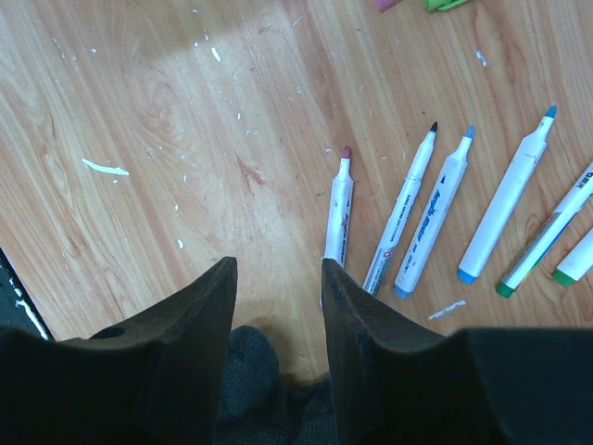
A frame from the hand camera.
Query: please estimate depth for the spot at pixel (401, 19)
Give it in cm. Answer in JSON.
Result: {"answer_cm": 19.8}
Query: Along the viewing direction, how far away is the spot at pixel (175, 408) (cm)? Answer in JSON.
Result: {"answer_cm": 7.2}
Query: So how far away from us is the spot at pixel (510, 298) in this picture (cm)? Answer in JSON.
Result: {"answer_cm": 23.3}
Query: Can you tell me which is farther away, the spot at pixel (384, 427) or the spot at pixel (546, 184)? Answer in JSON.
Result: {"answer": "spot at pixel (546, 184)"}
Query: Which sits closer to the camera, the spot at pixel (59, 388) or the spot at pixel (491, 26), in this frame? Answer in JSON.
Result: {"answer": "spot at pixel (59, 388)"}
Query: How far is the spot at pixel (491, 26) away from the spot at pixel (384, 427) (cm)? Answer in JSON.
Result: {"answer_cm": 21.5}
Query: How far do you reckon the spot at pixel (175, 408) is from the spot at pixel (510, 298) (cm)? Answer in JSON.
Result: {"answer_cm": 23.1}
